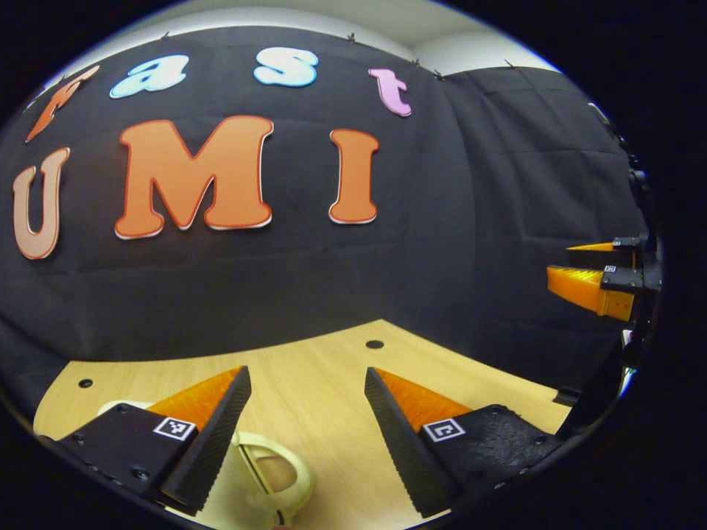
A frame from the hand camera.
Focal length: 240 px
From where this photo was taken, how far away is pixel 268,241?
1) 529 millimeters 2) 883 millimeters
1
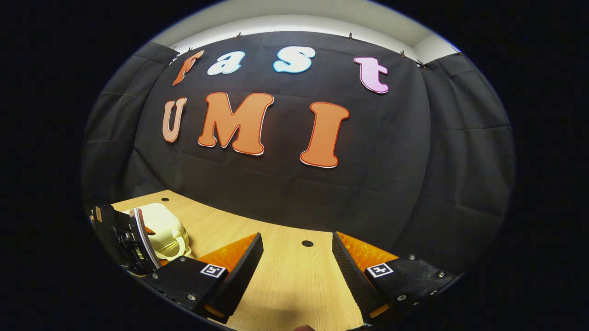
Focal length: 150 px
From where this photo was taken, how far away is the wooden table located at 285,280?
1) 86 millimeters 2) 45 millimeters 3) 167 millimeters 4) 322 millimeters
4
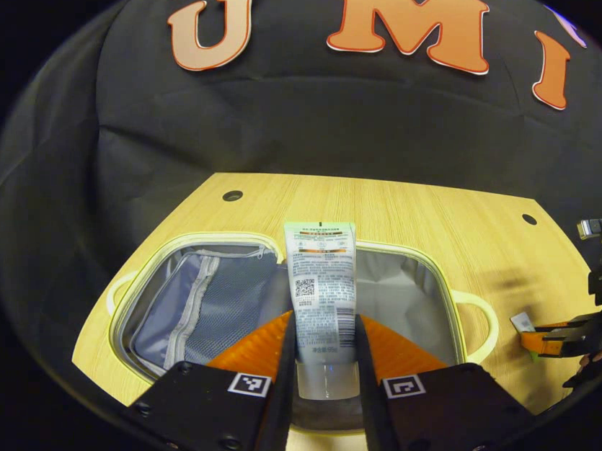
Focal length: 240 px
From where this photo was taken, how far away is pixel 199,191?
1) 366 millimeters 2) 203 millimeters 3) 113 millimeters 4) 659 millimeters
4
